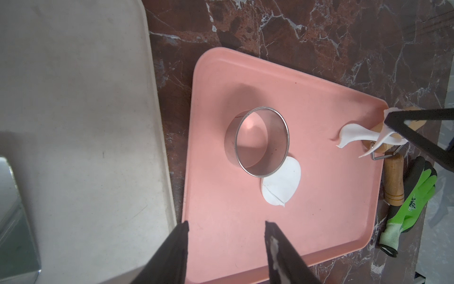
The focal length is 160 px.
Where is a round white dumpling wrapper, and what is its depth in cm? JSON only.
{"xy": [279, 184], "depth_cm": 22.2}
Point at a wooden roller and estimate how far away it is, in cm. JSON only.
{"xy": [393, 164], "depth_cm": 30.2}
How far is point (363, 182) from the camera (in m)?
0.31
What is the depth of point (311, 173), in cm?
25.2
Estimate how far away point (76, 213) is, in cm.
14.1
